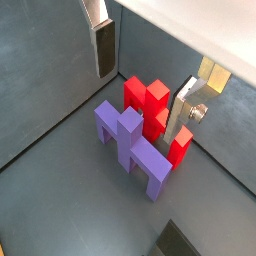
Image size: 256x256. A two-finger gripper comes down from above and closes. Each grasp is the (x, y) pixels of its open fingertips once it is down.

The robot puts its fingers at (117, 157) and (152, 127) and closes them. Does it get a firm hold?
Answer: Yes

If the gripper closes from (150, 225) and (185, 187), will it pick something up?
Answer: No

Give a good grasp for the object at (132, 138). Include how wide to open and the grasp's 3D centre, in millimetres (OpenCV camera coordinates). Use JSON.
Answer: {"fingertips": [[115, 154], [149, 125]], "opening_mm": 72, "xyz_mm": [14, 13, 261]}

